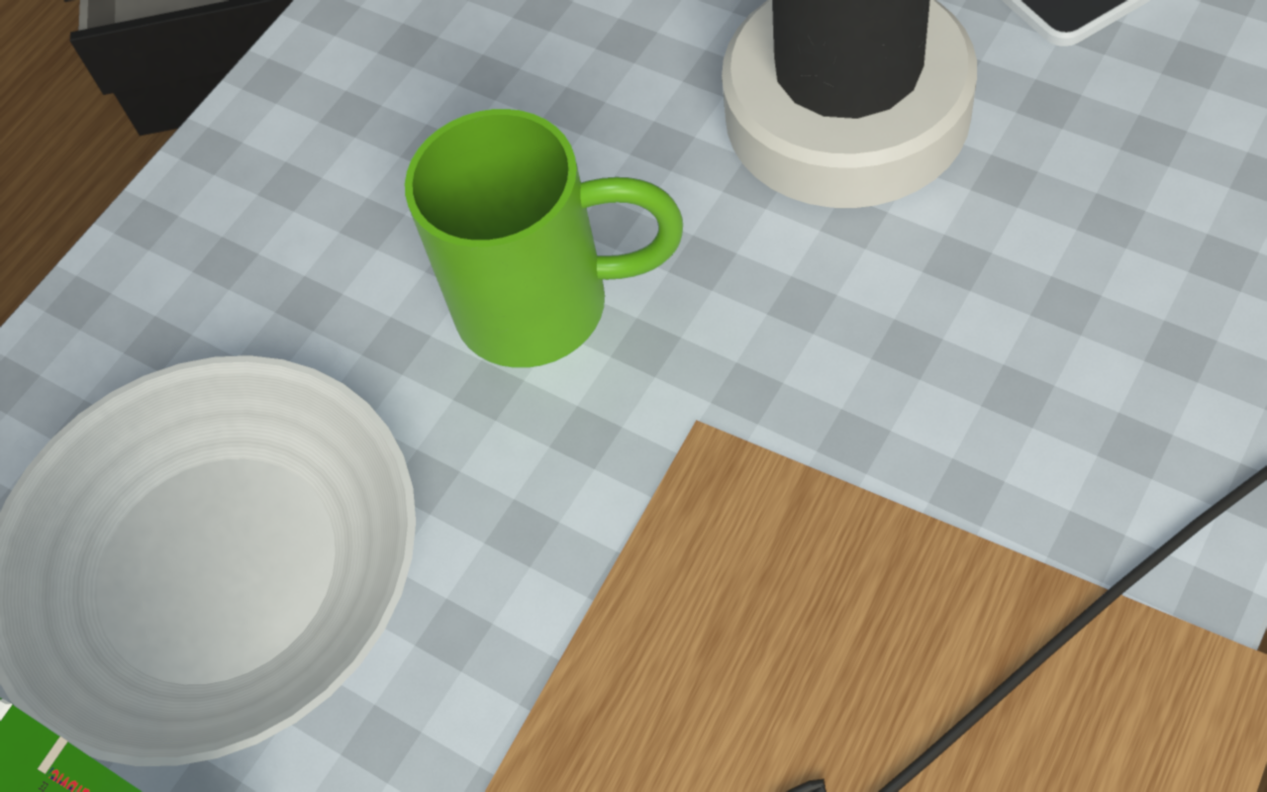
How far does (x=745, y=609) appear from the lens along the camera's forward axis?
1.773 feet

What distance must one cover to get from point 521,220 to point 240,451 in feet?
0.493

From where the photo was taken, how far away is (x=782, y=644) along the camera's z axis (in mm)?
532

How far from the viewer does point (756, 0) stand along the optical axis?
2.274 ft

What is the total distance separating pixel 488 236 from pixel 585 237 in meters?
0.069

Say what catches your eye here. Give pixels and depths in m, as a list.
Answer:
- plate (201, 559): 0.572 m

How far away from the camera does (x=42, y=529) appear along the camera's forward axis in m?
0.572

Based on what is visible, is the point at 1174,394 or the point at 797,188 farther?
the point at 797,188

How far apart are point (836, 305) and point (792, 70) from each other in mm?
97

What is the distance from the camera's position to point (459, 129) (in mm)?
564

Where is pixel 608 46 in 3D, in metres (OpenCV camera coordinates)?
(-0.012, -0.164, 0.689)

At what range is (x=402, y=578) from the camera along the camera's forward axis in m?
0.536

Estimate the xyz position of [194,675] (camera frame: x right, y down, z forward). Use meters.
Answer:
(-0.164, 0.104, 0.547)

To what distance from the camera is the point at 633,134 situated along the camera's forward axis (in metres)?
0.660

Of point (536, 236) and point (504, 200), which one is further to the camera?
point (504, 200)

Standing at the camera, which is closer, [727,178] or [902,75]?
[902,75]

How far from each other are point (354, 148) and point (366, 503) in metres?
0.190

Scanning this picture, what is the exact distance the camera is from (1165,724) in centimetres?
50.3
